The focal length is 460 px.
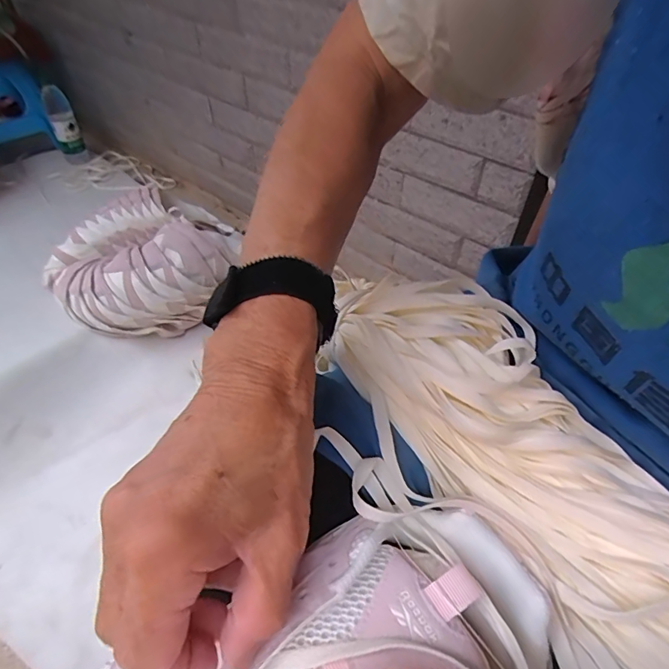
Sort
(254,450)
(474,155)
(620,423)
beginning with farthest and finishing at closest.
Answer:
(474,155)
(620,423)
(254,450)

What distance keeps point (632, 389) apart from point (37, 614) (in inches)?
28.80

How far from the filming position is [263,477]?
0.544 feet

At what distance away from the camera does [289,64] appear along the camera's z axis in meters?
0.789

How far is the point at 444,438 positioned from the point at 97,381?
73.6cm

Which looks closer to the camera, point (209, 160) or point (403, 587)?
point (403, 587)

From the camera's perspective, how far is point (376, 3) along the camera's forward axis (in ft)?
0.784

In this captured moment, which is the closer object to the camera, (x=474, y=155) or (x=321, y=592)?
(x=321, y=592)

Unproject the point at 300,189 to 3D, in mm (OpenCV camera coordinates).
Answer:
(-17, -73, 229)

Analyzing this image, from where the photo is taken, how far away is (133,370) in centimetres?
84.9

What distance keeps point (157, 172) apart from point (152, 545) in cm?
140.4

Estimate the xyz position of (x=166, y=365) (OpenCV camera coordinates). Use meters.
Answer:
(-0.322, 0.060, 0.869)

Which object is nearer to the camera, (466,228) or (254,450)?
(254,450)

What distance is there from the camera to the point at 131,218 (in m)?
0.939

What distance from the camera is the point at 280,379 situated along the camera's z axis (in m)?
0.186

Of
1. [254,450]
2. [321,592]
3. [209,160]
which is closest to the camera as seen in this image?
[254,450]

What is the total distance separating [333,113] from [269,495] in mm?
195

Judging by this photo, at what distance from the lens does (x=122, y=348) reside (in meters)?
0.856

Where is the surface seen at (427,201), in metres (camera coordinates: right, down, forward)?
(0.148, -0.212, 0.727)

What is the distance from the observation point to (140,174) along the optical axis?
1.353m

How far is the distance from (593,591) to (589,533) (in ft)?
0.094

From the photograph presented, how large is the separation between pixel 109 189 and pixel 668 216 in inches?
55.97

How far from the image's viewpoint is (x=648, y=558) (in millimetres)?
229
